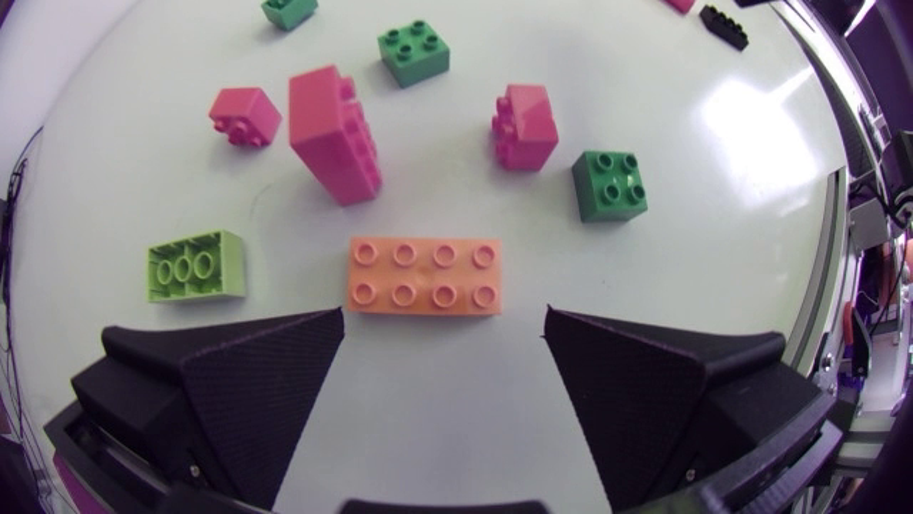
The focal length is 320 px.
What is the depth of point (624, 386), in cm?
6.1
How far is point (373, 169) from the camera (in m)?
0.14
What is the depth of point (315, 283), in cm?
14.7
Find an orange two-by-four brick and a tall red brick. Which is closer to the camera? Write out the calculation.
Orange two-by-four brick: at (425, 274), depth ≈ 12.7 cm
Tall red brick: at (333, 132), depth ≈ 9.6 cm
Compare the depths: 9.6 < 12.7
Closer to the camera: tall red brick
